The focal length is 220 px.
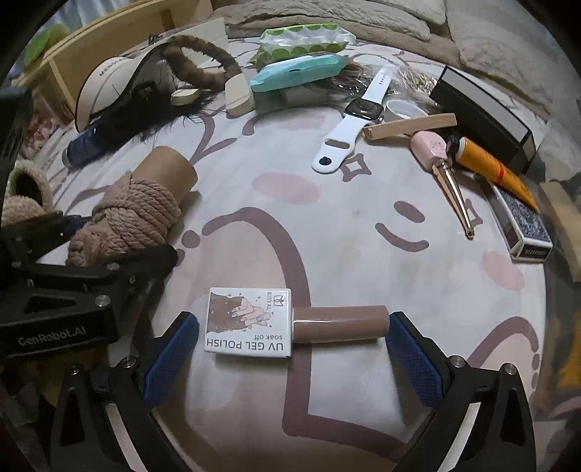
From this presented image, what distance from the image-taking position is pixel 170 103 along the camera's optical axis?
0.744 feet

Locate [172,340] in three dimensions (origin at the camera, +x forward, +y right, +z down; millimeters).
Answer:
(77, -49, 37)

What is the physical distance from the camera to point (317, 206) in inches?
5.24

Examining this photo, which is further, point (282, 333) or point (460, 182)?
point (460, 182)

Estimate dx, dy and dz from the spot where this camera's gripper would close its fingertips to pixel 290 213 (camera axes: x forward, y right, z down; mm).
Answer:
(2, -2, -58)

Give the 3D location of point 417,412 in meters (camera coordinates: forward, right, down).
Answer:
(0.073, 0.059, 0.077)

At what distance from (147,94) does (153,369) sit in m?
0.331

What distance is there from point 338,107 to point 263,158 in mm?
113

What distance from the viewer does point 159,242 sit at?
0.115m

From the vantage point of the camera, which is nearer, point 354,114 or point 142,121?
point 354,114

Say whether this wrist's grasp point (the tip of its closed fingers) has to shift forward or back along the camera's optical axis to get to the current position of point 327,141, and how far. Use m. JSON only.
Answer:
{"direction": "forward", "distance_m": 0.034}

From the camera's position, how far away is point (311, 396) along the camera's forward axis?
83mm

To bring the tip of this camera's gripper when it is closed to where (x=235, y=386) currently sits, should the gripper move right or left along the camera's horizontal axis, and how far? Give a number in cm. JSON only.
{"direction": "left", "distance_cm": 2.7}

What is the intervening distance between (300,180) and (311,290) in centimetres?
7.5

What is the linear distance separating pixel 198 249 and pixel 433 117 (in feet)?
0.716

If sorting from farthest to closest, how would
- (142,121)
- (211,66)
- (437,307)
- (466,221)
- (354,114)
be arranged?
(211,66), (142,121), (354,114), (466,221), (437,307)

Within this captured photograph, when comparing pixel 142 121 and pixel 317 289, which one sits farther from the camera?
pixel 142 121

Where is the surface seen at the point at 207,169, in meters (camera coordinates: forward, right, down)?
(0.158, -0.066, -0.063)

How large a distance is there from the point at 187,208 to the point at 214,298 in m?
0.077

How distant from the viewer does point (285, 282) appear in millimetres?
110

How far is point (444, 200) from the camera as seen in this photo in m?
0.132

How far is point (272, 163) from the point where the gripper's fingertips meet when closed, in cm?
10.4

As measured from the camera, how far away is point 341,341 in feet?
0.304

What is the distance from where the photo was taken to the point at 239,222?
13.0 cm

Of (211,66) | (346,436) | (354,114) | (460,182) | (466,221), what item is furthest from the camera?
(211,66)

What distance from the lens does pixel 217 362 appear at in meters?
0.092
